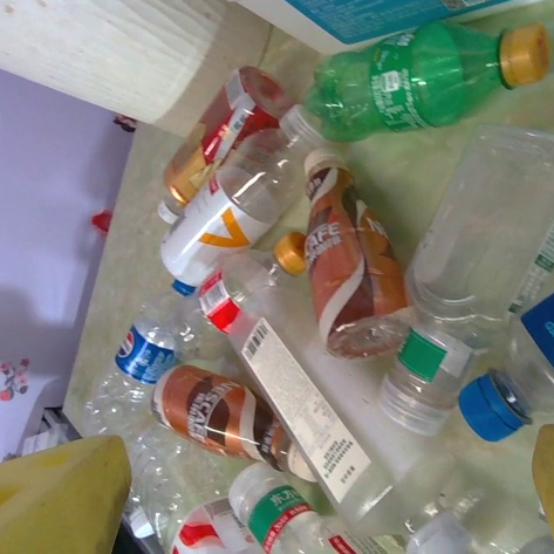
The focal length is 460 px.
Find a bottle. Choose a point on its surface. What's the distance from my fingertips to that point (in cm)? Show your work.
Where the fingertips would meet: at (330, 452), depth ≈ 9.3 cm
Bottle: at (421, 79), depth ≈ 26.4 cm
Ahead = object depth - fingertip depth = 26.4 - 9.3 = 17.1 cm
Right of the fingertips ≈ 5.6 cm
Down from the fingertips ≈ -15.0 cm
Total distance = √(ahead² + right² + down²) = √(17.1² + 5.6² + (-15.0)²) = 23.4 cm
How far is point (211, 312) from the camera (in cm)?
36.2
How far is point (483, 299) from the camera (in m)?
0.22
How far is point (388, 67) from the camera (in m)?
0.28
